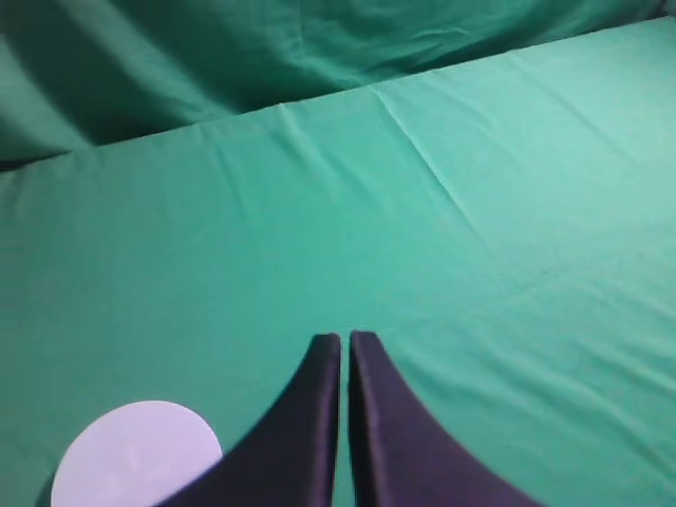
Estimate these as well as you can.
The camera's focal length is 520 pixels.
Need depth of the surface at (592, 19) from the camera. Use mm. 801
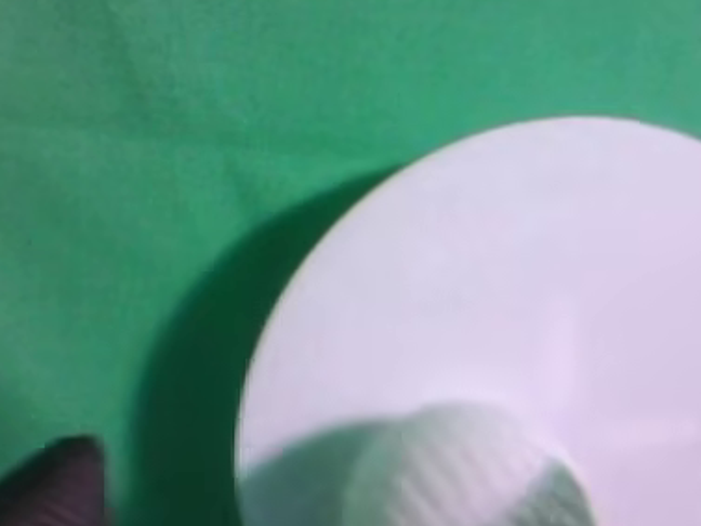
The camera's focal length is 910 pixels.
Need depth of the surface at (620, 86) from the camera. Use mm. 174
